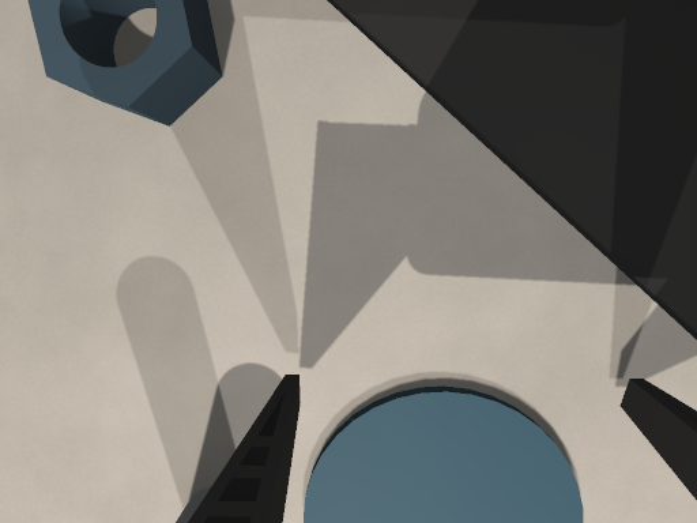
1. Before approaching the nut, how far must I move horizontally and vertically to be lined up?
Move the gripper 85 millimetres left and 83 millimetres up.
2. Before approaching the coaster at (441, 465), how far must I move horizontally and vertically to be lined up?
Move the gripper 4 millimetres left and 27 millimetres down.
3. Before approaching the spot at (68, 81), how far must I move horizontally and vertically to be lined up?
Move the gripper 104 millimetres left and 84 millimetres up.
